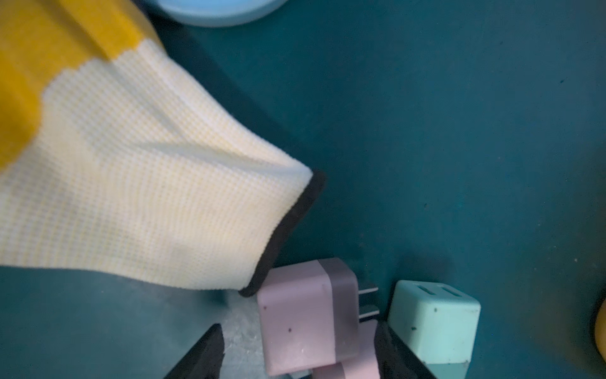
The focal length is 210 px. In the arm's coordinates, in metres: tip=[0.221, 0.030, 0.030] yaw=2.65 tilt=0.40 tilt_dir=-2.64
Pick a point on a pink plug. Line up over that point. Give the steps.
Pink plug: at (301, 315)
Spot straight below the gripper: (300, 319)
Error right in the picture ~ 0.000 m
Error up in the picture ~ 0.004 m
Picture right, in the arm's axes = (cos(yaw), sin(yaw)) = (cos(2.65), sin(2.65)) = (-0.882, 0.472)
Picture up, in the arm's axes = (-sin(yaw), cos(yaw)) = (-0.472, -0.882)
Move = error right * picture right + error up * picture up = 0.000 * (-0.882, 0.472) + 0.004 * (-0.472, -0.882) = (-0.002, -0.004) m
Goal = tip + move = (0.221, 0.030) + (-0.002, -0.004) = (0.219, 0.026) m
Distance to move = sqrt((-0.002)**2 + (-0.004)**2) = 0.004 m
Lined up before the move (within 0.02 m)? 0.004 < 0.02, so yes
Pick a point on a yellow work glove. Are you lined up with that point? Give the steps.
Yellow work glove: at (131, 180)
Spot straight below the gripper: (300, 319)
Error right in the picture ~ -0.056 m
Error up in the picture ~ 0.060 m
Picture right, in the arm's axes = (cos(yaw), sin(yaw)) = (cos(2.65), sin(2.65)) = (-0.882, 0.472)
Picture up, in the arm's axes = (-sin(yaw), cos(yaw)) = (-0.472, -0.882)
Move = error right * picture right + error up * picture up = -0.056 * (-0.882, 0.472) + 0.060 * (-0.472, -0.882) = (0.021, -0.079) m
Goal = tip + move = (0.221, 0.030) + (0.021, -0.079) = (0.242, -0.049) m
Distance to move = sqrt(0.021**2 + (-0.079)**2) = 0.082 m
Lined up (within 0.02 m)? 0.082 >= 0.02, so no
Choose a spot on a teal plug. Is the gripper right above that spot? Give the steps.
Teal plug: at (436, 321)
Spot straight below the gripper: (300, 319)
Error right in the picture ~ 0.071 m
Error up in the picture ~ -0.011 m
Picture right, in the arm's axes = (cos(yaw), sin(yaw)) = (cos(2.65), sin(2.65)) = (-0.882, 0.472)
Picture up, in the arm's axes = (-sin(yaw), cos(yaw)) = (-0.472, -0.882)
Move = error right * picture right + error up * picture up = 0.071 * (-0.882, 0.472) + (-0.011) * (-0.472, -0.882) = (-0.057, 0.043) m
Goal = tip + move = (0.221, 0.030) + (-0.057, 0.043) = (0.164, 0.073) m
Distance to move = sqrt((-0.057)**2 + 0.043**2) = 0.071 m
Lined up (within 0.02 m)? 0.071 >= 0.02, so no
